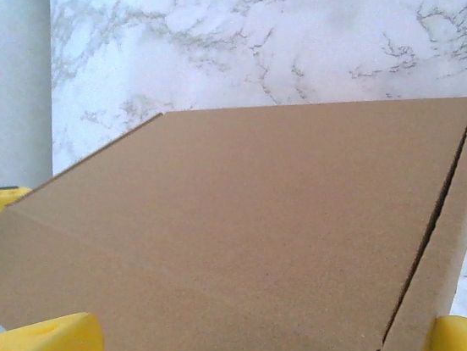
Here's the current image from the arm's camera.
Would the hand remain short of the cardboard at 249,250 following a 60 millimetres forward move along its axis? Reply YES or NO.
NO

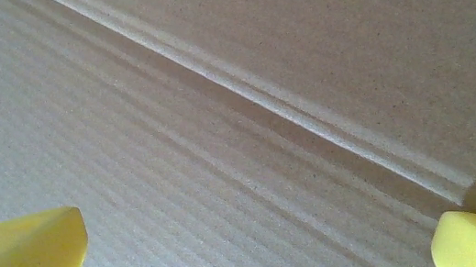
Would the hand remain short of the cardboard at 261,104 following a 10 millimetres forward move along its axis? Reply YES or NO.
YES

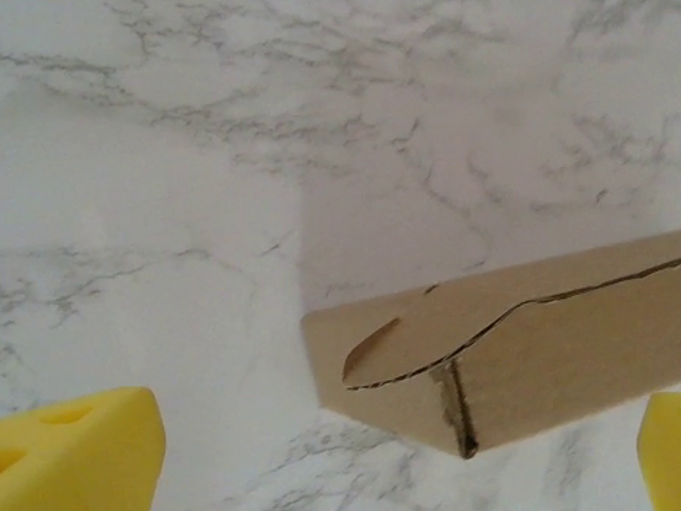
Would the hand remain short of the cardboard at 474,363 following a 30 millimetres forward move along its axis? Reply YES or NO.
YES

